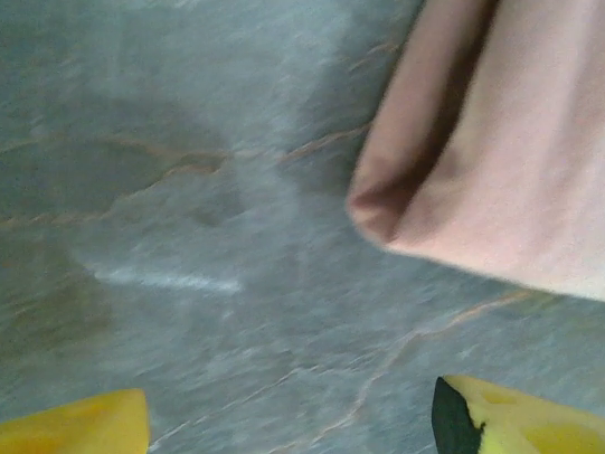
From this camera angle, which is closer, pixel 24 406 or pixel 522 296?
pixel 24 406

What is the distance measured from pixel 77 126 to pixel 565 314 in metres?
0.259

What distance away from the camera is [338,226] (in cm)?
12.8

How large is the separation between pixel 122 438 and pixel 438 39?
0.378ft

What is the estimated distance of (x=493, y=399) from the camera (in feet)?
0.247

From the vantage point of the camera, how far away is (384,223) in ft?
0.366

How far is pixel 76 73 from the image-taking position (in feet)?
0.256

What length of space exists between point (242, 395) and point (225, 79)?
9.5cm

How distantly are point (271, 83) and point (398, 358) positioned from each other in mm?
122

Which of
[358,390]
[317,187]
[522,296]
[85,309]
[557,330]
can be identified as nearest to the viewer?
[85,309]

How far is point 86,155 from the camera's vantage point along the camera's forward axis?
84mm

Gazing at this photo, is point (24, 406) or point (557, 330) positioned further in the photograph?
point (557, 330)

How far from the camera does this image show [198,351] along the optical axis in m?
0.120

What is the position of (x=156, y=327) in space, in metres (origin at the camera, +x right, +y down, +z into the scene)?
(-0.037, 0.025, 0.109)

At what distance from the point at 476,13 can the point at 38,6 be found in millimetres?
97

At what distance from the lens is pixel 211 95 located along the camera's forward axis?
93 mm

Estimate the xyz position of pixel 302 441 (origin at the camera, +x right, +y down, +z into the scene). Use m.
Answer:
(0.000, 0.081, 0.164)

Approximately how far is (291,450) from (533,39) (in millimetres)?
152

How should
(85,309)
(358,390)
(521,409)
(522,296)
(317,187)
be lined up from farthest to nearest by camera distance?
(522,296)
(358,390)
(317,187)
(85,309)
(521,409)

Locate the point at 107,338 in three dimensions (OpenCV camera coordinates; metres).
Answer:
(-0.047, 0.027, 0.103)

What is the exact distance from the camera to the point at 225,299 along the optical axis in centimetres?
11.7

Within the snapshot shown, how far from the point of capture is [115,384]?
0.109 meters
